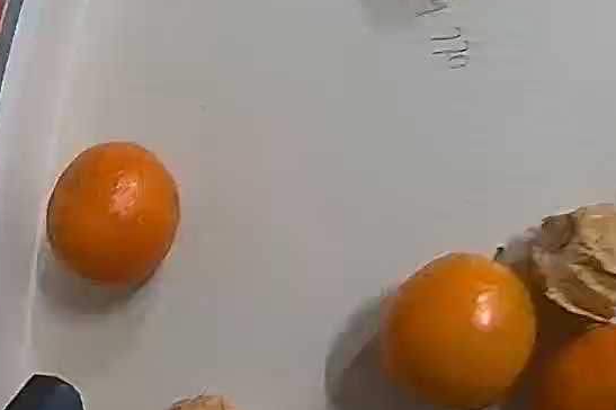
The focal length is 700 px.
Query: I'm curious how wide the orange located at (458, 336) is.
Result: 3.3cm
